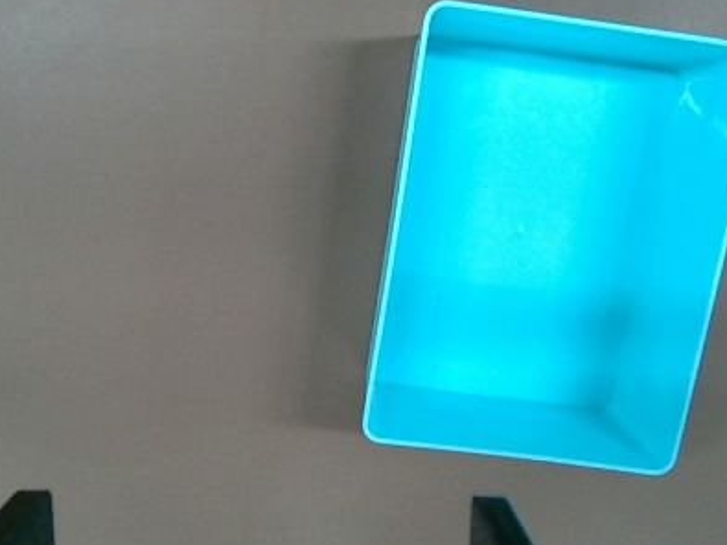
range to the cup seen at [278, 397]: no cup in this image
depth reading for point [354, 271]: 0.618 meters
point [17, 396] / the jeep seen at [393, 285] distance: not in view
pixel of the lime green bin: not in frame
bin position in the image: [560, 440]
